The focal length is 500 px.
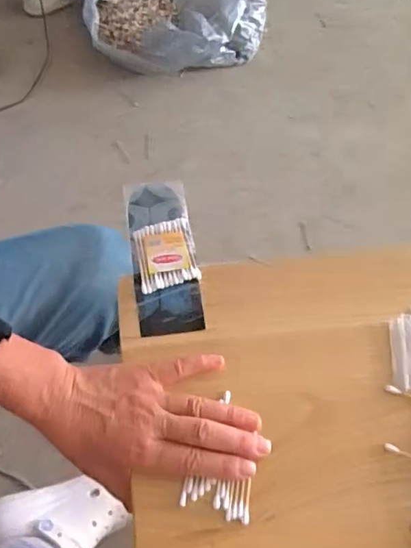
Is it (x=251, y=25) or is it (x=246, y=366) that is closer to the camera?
(x=246, y=366)

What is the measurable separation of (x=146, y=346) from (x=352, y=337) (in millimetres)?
185

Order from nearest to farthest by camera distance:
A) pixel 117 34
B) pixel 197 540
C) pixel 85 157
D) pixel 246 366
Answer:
pixel 197 540 < pixel 246 366 < pixel 85 157 < pixel 117 34

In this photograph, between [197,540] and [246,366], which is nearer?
[197,540]

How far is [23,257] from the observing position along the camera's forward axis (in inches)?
18.58

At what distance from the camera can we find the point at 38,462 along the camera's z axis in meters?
0.868

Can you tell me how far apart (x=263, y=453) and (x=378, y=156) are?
0.993 metres

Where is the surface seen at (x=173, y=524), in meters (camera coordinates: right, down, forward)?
(-0.025, 0.188, 0.379)

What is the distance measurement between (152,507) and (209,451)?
0.197 feet

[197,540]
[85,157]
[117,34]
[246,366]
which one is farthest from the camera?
[117,34]

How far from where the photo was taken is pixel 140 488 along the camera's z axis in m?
0.387

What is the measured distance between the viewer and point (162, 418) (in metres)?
0.394

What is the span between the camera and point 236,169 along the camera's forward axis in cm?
122.2

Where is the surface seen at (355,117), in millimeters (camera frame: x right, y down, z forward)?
(368, -391, 1262)

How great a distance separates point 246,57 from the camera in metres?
1.405

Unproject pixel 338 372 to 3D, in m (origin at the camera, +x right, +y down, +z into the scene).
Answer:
(0.114, 0.086, 0.449)

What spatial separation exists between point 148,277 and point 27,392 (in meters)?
0.156

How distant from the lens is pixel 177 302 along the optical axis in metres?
0.466

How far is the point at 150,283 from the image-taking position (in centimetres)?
47.3

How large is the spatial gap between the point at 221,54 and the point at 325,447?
1168 mm

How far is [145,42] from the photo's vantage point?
4.140ft

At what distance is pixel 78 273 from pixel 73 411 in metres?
0.146
